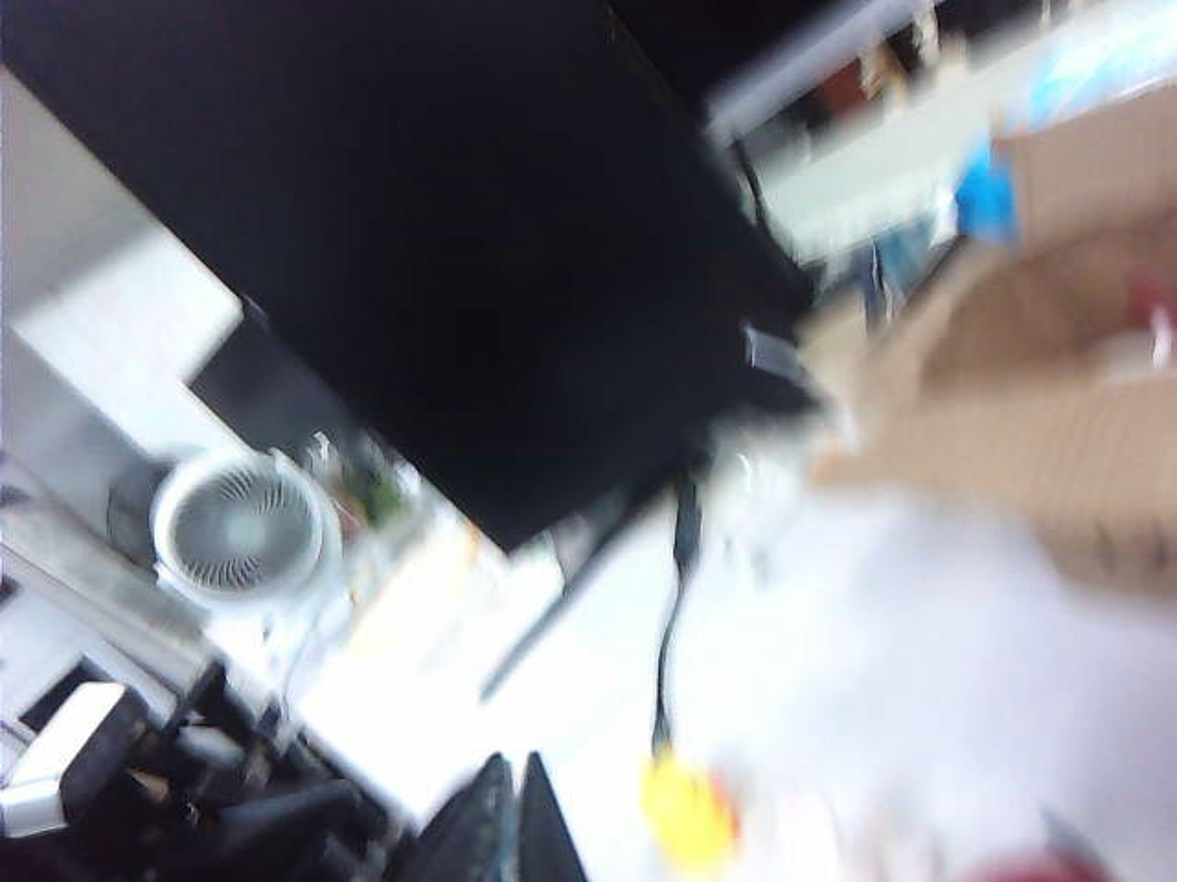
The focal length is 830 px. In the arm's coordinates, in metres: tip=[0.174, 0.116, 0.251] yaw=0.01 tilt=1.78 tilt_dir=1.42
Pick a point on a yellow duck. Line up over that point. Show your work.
Yellow duck: pixel (690, 820)
Spot straight below the gripper: below the image
Error right in the image ≈ -0.091 m
Error up in the image ≈ 0.235 m
Image right, in the arm's axes = (cos(yaw), sin(yaw)) = (cos(0.01), sin(0.01)) = (1.000, 0.010)
Image up, in the arm's axes = (-sin(yaw), cos(yaw)) = (-0.010, 1.000)
Move = error right × image right + error up × image up = -0.091 × (1.000, 0.010) + 0.235 × (-0.010, 1.000) = (-0.093, 0.234) m
Target = tip + move = (0.174, 0.116) + (-0.093, 0.234) = (0.081, 0.350) m
Distance to move = √((-0.093)² + 0.234²) = 0.252 m
Lined up already (within 0.02 m)? 0.252 ≥ 0.02, so no
